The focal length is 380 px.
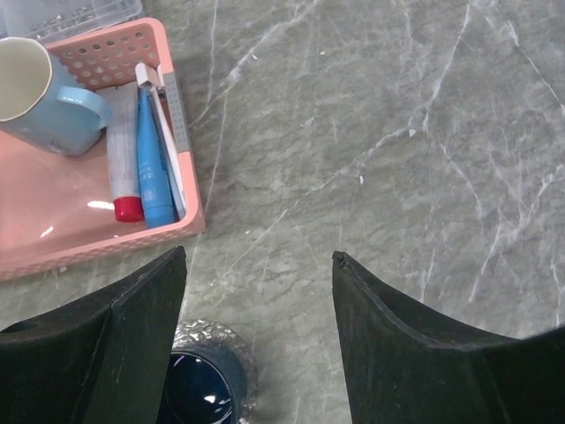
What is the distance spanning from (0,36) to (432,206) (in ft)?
1.69

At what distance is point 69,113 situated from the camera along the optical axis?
0.35m

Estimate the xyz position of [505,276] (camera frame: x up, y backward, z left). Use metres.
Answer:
(-0.061, -0.371, -0.213)

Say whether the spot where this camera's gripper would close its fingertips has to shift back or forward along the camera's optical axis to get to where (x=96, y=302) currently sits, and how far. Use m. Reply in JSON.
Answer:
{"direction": "back", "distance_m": 0.058}

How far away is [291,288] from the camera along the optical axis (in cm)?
38.2

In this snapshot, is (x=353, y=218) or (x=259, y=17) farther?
(x=259, y=17)

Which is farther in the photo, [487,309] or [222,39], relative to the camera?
[222,39]

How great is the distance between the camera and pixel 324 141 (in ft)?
1.35

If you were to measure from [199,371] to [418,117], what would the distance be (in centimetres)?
33.9

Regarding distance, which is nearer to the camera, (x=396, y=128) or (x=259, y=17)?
(x=396, y=128)

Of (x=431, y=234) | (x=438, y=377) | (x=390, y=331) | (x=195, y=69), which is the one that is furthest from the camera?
(x=195, y=69)

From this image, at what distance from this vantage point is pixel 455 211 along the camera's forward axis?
0.39 metres

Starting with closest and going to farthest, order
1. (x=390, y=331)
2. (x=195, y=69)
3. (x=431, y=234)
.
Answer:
1. (x=390, y=331)
2. (x=431, y=234)
3. (x=195, y=69)

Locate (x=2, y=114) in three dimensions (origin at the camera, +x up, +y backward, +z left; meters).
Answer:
(0.090, -0.343, 0.260)

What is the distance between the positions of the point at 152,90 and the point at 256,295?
0.24 meters

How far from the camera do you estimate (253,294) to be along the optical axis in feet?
1.25

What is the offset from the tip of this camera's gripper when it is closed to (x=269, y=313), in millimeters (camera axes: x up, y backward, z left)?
(-82, -229, 2)

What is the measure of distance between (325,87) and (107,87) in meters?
0.25

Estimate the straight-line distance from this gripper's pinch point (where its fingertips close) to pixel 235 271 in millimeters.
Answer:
246

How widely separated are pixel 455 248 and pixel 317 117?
0.639 ft

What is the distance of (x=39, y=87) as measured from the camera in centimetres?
37.2

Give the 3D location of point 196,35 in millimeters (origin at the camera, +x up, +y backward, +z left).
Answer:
(209, -449, 102)

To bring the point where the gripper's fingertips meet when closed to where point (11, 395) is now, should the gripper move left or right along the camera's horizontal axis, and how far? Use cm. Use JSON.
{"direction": "left", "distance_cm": 2.9}

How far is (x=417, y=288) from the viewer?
37.4 centimetres

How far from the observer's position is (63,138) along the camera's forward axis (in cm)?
36.9

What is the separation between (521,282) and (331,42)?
12.50 inches

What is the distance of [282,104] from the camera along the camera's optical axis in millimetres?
423
